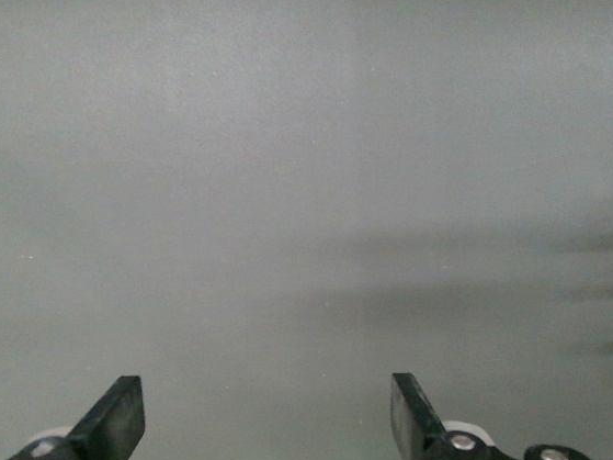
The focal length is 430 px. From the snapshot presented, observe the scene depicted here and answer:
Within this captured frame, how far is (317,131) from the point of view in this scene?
0.51 meters

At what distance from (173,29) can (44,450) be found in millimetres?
482

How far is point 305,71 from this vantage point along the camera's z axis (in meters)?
0.49

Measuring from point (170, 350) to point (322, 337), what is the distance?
20.8 centimetres

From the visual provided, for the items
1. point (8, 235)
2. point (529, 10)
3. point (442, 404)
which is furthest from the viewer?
point (442, 404)

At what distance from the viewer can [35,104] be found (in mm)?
499

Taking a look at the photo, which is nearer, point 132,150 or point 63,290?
point 132,150

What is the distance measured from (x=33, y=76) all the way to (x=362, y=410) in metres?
0.60

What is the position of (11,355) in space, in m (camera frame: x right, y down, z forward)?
(-0.409, 0.173, 0.568)

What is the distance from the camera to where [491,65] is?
0.49m

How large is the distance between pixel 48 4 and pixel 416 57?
0.42 m

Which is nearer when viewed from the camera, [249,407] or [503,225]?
[503,225]

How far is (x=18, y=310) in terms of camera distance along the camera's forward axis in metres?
0.55

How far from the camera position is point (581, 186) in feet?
1.71

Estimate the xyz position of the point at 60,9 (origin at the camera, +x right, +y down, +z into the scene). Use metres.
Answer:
(-0.278, -0.250, 0.477)

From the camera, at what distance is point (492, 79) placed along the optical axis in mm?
496

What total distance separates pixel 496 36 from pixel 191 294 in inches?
18.78

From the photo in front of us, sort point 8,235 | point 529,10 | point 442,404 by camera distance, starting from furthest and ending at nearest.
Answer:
point 442,404, point 8,235, point 529,10

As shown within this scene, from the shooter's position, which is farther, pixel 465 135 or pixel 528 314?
pixel 528 314

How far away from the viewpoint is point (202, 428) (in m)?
0.60

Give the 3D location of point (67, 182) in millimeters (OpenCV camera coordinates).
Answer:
(-297, -58, 519)

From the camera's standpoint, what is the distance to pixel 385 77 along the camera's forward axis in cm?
49.5

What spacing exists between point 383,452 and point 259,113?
19.58 inches
